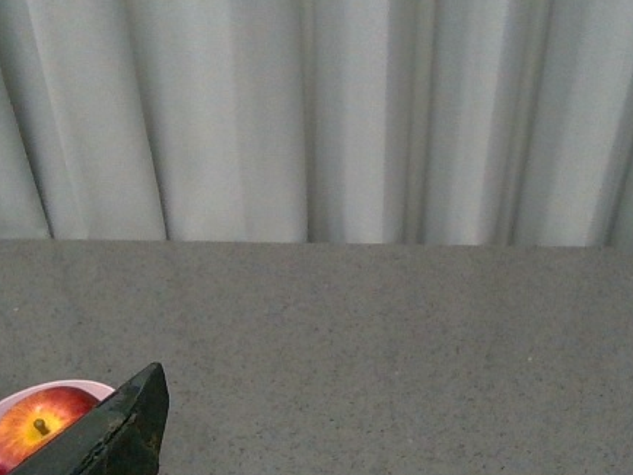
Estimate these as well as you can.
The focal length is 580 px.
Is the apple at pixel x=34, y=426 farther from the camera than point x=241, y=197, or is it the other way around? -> point x=241, y=197
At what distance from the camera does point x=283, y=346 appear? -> 0.553 m
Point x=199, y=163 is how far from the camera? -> 0.692 m
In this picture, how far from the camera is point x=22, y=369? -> 0.538 m
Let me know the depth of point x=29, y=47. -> 0.629 m
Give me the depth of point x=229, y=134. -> 0.663 m
